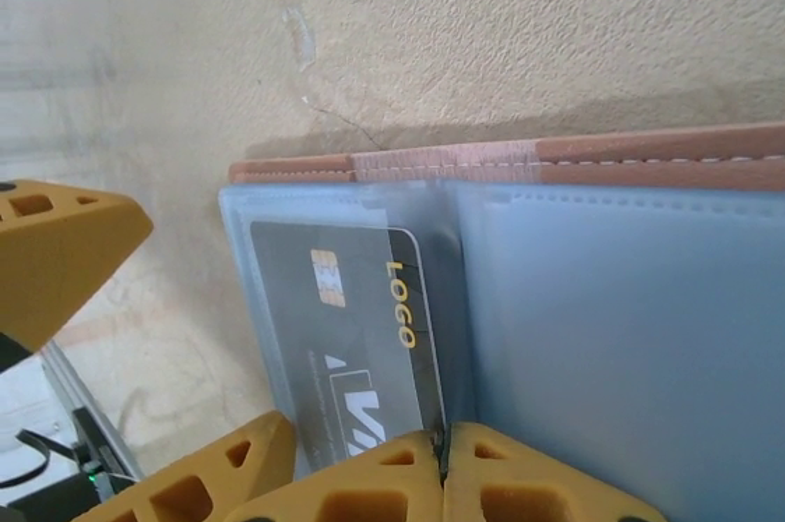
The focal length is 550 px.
Q1. Does the TCP fall short of the black credit card after 0.0097m along its heading?
A1. Yes.

Q2. What lateral and vertical jog brings the TCP onto the line toward the black credit card? Roughly is fine.
A2. 0.02m left; 0.02m up.

